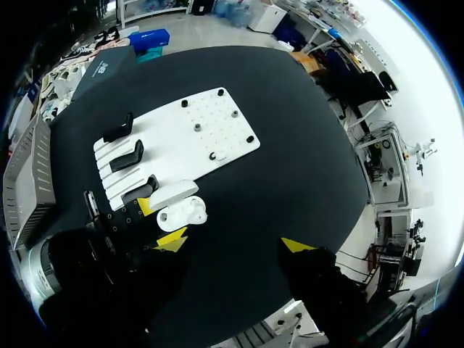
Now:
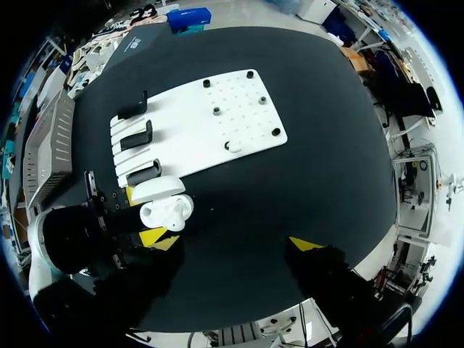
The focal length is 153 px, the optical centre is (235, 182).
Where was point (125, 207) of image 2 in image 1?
[138, 219]
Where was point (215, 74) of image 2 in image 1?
[190, 94]
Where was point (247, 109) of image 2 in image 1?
[223, 123]
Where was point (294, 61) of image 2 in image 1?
[256, 75]
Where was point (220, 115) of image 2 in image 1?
[201, 131]
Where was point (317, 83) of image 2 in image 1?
[277, 92]
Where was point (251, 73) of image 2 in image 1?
[221, 91]
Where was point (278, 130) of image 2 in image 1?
[251, 137]
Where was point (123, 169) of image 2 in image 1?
[116, 190]
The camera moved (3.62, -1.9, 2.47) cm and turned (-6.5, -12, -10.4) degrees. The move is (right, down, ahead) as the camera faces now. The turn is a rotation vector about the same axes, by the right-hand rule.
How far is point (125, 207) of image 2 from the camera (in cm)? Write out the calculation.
Match in image 1: (138, 219)
Lens distortion: too large to triangulate
Estimated depth ≈ 12.2 cm
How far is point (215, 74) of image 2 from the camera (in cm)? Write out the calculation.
Match in image 1: (190, 94)
Lens distortion: too large to triangulate
Estimated depth ≈ 23.5 cm
